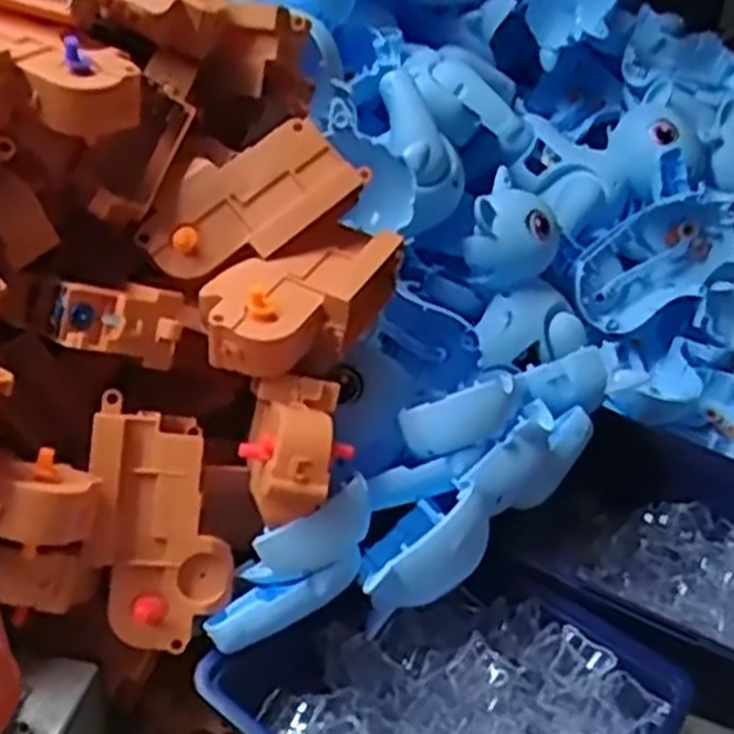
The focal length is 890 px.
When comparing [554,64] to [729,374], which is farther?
[554,64]

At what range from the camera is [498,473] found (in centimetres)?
39.7

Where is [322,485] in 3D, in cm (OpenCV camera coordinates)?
(-1.7, 4.5, 33.4)

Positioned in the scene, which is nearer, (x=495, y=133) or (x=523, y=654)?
(x=523, y=654)

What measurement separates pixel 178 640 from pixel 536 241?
32.3cm

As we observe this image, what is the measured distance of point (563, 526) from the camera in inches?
18.70

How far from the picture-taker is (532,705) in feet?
1.248

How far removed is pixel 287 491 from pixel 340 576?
49 millimetres

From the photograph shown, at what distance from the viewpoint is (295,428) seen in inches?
13.17

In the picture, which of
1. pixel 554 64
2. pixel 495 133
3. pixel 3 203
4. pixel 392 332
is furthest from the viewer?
pixel 554 64

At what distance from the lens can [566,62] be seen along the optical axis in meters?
0.702

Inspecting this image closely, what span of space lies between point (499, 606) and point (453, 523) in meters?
0.080

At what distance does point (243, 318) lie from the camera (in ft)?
1.155

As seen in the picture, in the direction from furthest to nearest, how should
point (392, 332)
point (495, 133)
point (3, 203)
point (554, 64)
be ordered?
point (554, 64) → point (495, 133) → point (392, 332) → point (3, 203)

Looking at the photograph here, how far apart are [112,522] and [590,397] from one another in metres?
0.243

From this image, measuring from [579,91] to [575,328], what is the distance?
10.74 inches

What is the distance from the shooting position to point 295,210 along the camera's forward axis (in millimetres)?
388

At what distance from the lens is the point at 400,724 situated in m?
0.381

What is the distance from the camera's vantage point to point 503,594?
0.408 meters

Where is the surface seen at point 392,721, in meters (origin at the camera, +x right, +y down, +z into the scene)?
(0.011, 0.154, 0.383)

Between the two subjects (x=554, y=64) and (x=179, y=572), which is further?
(x=554, y=64)

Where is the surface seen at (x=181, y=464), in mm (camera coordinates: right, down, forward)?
(-74, 39, 357)

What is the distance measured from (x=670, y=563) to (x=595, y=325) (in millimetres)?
174
